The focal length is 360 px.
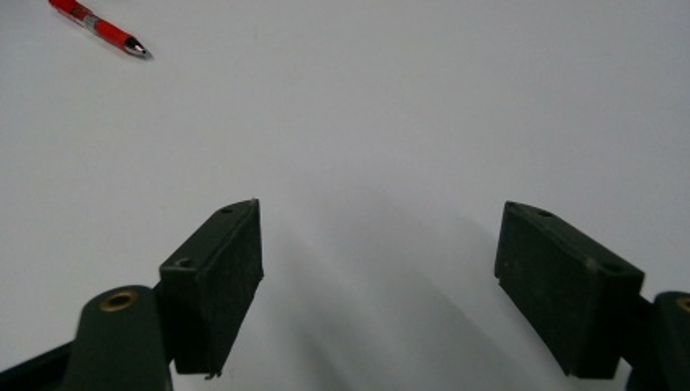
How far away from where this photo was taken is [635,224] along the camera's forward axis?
130 mm

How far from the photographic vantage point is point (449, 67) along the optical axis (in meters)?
0.195

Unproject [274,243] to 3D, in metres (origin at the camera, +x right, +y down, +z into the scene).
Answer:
(-0.027, 0.019, 0.137)

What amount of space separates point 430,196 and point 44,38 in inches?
11.93

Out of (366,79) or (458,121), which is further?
(366,79)

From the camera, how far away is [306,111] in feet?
0.598

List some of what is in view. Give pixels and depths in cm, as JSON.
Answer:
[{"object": "pen", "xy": [98, 28], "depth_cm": 24.0}]

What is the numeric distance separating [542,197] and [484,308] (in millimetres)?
54

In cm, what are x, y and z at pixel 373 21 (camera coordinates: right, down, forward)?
(1.9, -11.2, 22.8)

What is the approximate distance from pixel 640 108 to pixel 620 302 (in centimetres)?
14.7

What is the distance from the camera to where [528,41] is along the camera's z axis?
0.203 meters

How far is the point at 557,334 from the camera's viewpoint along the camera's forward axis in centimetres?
7.4

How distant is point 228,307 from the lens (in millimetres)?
75

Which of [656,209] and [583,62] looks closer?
[656,209]

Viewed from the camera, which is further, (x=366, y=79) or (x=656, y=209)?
(x=366, y=79)

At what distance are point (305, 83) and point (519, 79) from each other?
11.4cm

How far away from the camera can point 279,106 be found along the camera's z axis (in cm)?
18.6

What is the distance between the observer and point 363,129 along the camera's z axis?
0.559 ft
